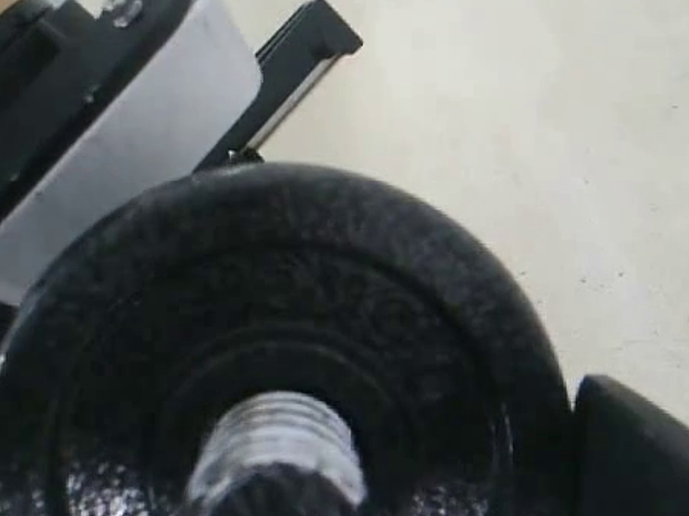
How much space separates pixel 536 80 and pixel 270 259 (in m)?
0.439

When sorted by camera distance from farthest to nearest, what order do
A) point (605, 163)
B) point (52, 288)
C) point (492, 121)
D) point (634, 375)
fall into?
point (492, 121), point (605, 163), point (634, 375), point (52, 288)

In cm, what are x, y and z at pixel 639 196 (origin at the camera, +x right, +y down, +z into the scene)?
(15.7, -3.3, 42.0)

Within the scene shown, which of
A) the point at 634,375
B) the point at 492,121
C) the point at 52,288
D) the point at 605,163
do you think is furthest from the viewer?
the point at 492,121

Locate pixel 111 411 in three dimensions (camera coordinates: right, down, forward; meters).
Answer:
(-0.029, 0.019, 0.093)

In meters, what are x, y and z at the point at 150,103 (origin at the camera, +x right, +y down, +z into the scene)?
(-0.031, -0.025, 0.117)

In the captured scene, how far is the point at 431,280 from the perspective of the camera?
0.097 m

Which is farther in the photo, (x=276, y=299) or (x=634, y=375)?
(x=634, y=375)

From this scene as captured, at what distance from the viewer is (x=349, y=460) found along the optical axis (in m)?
0.084

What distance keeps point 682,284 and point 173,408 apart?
1.121 feet

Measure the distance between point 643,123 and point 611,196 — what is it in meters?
0.057

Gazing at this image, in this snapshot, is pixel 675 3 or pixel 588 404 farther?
pixel 675 3

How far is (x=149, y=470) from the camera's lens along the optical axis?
94mm

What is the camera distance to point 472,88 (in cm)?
51.1

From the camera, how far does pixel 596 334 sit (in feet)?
1.246

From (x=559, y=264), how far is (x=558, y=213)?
0.035 metres

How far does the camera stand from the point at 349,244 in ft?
0.313

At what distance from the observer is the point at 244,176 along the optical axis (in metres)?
0.095

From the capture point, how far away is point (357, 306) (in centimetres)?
9.6

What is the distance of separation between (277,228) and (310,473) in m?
0.031

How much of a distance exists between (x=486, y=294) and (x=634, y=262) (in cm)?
32.5

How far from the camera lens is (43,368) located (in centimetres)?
9.2

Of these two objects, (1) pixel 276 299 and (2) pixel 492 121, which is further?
(2) pixel 492 121
